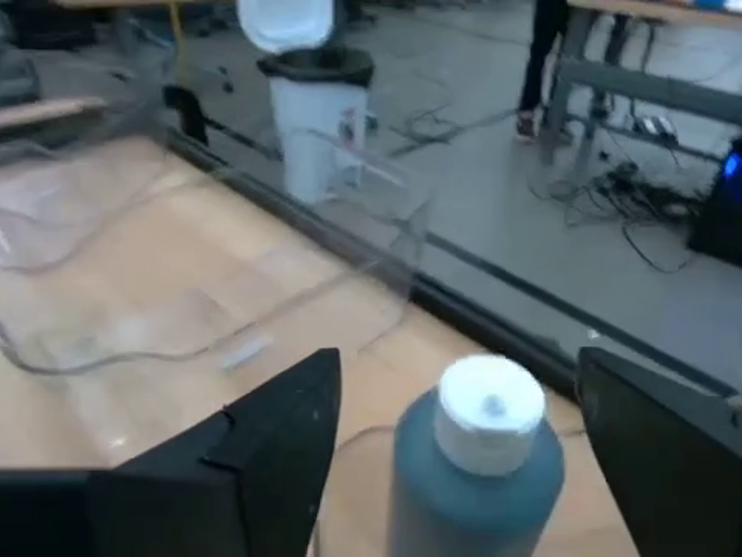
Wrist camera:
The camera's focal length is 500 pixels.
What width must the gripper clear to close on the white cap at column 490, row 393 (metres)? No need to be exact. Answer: It's about 0.03 m across.
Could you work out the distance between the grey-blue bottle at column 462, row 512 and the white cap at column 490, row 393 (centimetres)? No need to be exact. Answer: Roughly 3 cm.
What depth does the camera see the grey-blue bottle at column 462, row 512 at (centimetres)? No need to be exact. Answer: Roughly 13 cm from the viewpoint.
